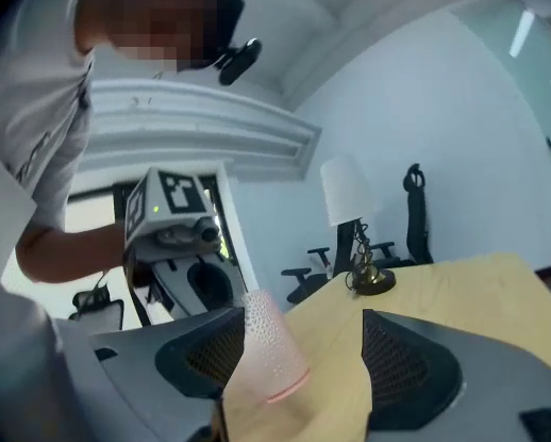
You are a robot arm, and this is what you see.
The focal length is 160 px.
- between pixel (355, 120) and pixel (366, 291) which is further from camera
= pixel (355, 120)
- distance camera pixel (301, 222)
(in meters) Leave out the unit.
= 1.804
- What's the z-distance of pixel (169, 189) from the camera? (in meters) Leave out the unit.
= 0.158
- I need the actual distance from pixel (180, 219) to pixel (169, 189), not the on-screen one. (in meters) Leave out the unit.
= 0.037
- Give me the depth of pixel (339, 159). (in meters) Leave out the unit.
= 0.396
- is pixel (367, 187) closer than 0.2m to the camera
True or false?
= false
